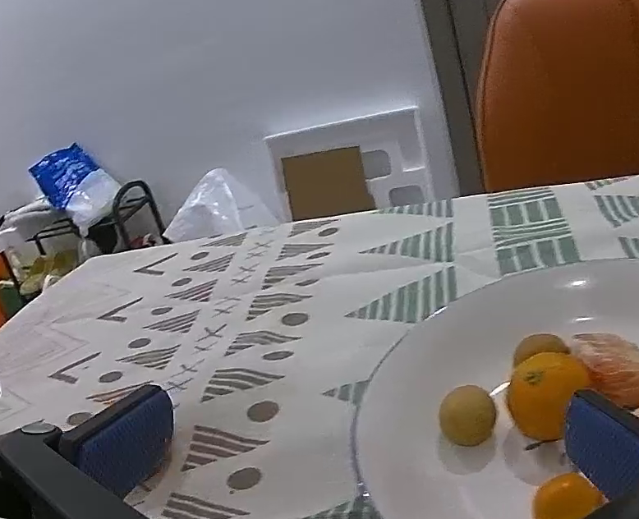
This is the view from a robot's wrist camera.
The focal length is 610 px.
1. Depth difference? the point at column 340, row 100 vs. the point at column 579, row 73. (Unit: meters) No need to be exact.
~1.07 meters.
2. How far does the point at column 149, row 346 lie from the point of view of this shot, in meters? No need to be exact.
~0.43 meters.
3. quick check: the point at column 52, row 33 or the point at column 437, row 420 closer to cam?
The point at column 437, row 420.
